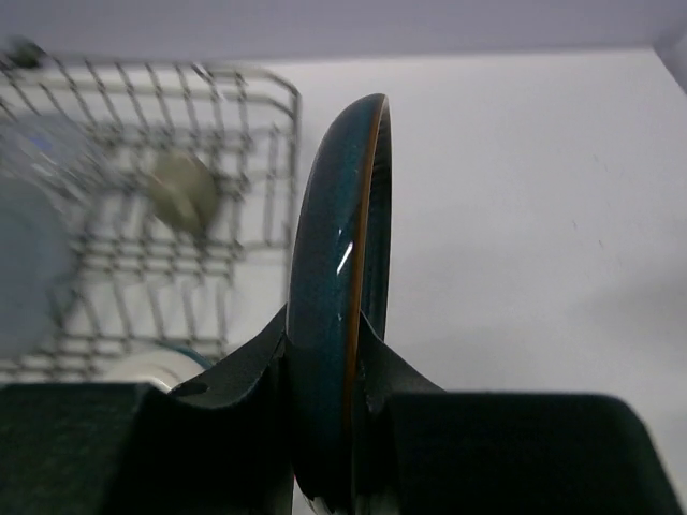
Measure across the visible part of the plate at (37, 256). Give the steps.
Physical size ≈ 13.8 cm
Edges: (38, 187), (38, 346)
Size in the image = 346 - 187 = 159 px
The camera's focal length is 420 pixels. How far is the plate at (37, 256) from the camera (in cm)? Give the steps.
Depth = focal length * physical size / size in the image = 420 * 13.8 / 159 = 36.5 cm
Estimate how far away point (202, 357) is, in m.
0.35
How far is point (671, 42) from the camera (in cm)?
67.7
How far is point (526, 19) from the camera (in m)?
0.58
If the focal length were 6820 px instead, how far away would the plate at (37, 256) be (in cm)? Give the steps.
Depth = focal length * physical size / size in the image = 6820 * 13.8 / 159 = 591.9 cm
